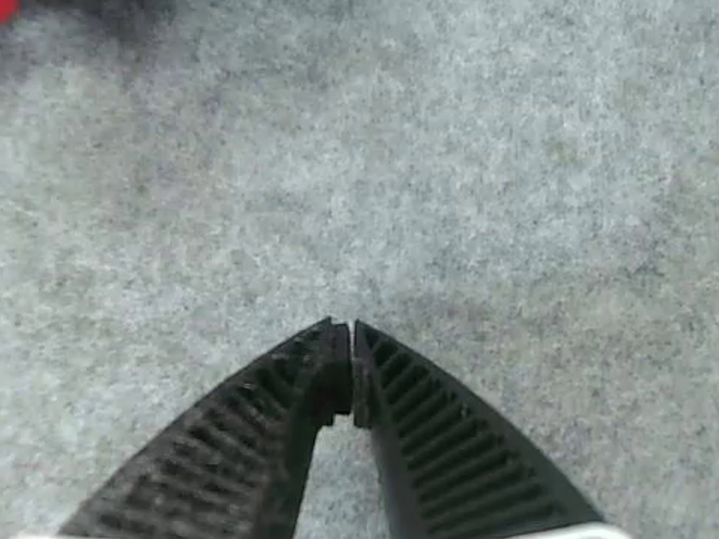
Query: Estimate depth: the surface at (334, 54). A rough figure will do.
Result: It's 14 centimeters away.
Query: Determine whether the surface at (543, 511) is positioned farther from the camera than the surface at (390, 265). (Y/N)
Result: N
Query: For this image, determine the depth of the surface at (667, 332). A rough figure will do.
Result: 14 centimeters from the camera.
Query: How far away from the viewer does the surface at (49, 506) sit? A rough figure will do.
Result: Somewhere near 14 centimeters.
Query: Is the surface at (8, 480) less than 29 centimeters from the camera? (Y/N)
Result: Y
Query: depth of the surface at (140, 12)
A rough figure will do.
Result: The depth is 14 centimeters.
Query: I'm wondering how far the surface at (140, 12) is from the surface at (8, 480). A rough figure will do.
Result: I'd say 10 centimeters.
